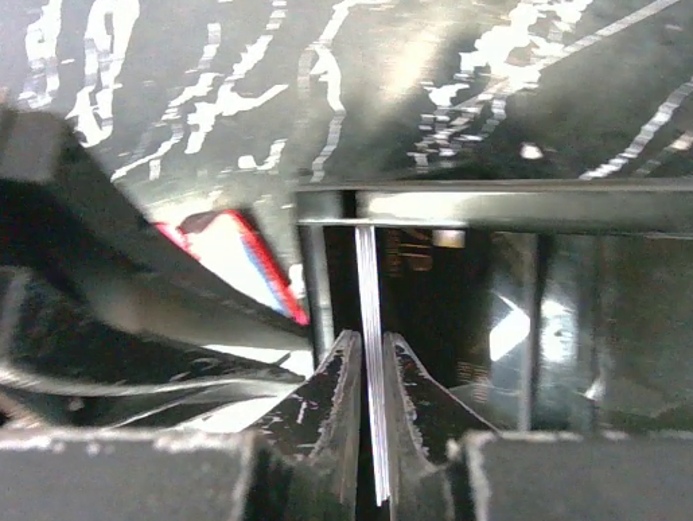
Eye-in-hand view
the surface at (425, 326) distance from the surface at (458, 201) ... 8.6 centimetres
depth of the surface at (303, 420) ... 8.7 centimetres
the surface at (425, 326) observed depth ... 18.3 centimetres
